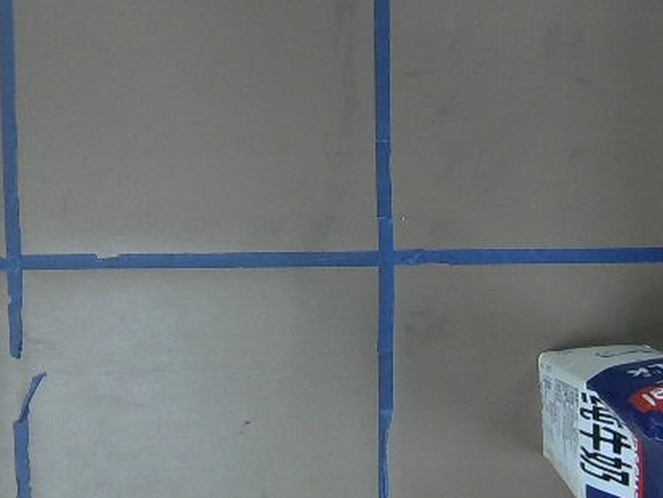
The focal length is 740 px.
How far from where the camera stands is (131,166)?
0.503m

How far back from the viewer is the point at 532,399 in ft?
1.590

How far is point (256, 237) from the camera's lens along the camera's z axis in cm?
49.7

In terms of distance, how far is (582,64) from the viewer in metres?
0.476

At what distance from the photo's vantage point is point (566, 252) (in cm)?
48.0

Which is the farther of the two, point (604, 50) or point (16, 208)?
point (16, 208)

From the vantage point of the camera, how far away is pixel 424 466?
1.613ft

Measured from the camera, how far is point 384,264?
0.491 metres

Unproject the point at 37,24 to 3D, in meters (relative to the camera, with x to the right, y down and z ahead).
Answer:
(-0.189, -0.145, 0.505)

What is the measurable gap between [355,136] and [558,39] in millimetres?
147

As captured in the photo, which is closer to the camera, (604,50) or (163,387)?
(604,50)

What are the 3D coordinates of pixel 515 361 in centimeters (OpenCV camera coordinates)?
(12.3, 7.6, 48.5)

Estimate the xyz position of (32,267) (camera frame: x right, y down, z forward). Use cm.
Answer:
(-19.7, 1.3, 51.1)

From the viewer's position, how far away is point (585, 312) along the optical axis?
1.576 ft

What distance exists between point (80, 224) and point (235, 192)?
104mm

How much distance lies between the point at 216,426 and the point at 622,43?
37.1cm

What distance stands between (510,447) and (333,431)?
0.121m

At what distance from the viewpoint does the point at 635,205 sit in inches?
18.73

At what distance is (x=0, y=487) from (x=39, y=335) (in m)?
0.108

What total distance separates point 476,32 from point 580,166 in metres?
0.111
